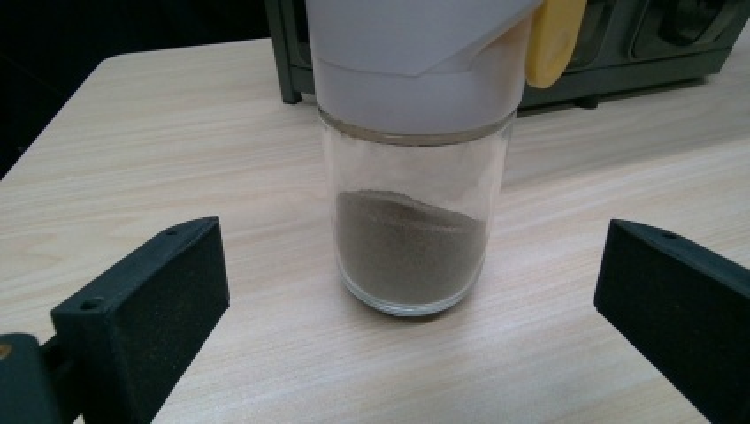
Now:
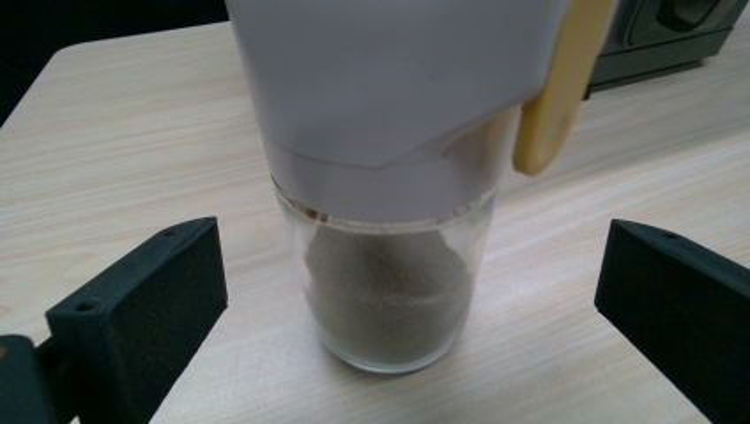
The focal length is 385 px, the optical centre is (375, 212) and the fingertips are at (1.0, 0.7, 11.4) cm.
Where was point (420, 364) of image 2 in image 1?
[437, 308]
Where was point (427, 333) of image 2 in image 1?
[446, 266]
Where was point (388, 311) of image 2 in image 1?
[413, 236]
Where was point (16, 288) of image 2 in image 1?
[65, 244]
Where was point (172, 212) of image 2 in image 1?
[207, 188]
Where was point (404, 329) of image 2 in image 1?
[426, 258]
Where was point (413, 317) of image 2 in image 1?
[434, 244]
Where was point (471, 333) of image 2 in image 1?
[483, 291]
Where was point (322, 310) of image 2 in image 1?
[350, 241]
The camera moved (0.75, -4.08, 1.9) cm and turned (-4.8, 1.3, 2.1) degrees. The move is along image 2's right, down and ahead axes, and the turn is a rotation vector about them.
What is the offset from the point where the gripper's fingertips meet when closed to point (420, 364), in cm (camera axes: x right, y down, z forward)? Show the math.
Same point in image 1: (437, 308)
Lens distortion: small
Without the rotation = (437, 308) rotated by (4.8, -1.3, -2.1) degrees = (430, 272)
Disparity in y = 272 - 364 = -92 px
Pixels from centre = 272 - 212 = 60 px
Depth = (focal length · move down - pixels from centre · move ahead) / disparity = (385 · (-4.08) - 60 · 1.9) / (-92) = (-1570.8 - 114) / (-92) = -1684.8 / (-92) = 18.3 cm
Right of the camera = (x - centre x) · depth / focal length = (420 - 375) · 18.3 / 385 = 2.1 cm
Down from the camera = (y - centre y) · depth / focal length = (364 - 212) · 18.3 / 385 = 7.2 cm
From the fingertips = (right, down, depth) - fingertips = (2.1, 7.2, 18.3) - (1.0, 0.7, 11.4) = (1.1, 6.5, 6.9) cm
Between the fingers? no
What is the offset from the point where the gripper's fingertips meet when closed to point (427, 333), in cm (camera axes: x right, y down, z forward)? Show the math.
Same point in image 1: (446, 266)
Lens distortion: small
Without the rotation = (446, 266) rotated by (4.8, -1.3, -2.1) degrees = (438, 231)
Disparity in y = 231 - 333 = -102 px
Pixels from centre = 231 - 212 = 19 px
Depth = (focal length · move down - pixels from centre · move ahead) / disparity = (385 · (-4.08) - 19 · 1.9) / (-102) = (-1570.8 - 36.1) / (-102) = -1606.9 / (-102) = 15.8 cm
Right of the camera = (x - centre x) · depth / focal length = (427 - 375) · 15.8 / 385 = 2.1 cm
Down from the camera = (y - centre y) · depth / focal length = (333 - 212) · 15.8 / 385 = 5.0 cm
From the fingertips = (right, down, depth) - fingertips = (2.1, 5.0, 15.8) - (1.0, 0.7, 11.4) = (1.1, 4.3, 4.4) cm
Between the fingers? no
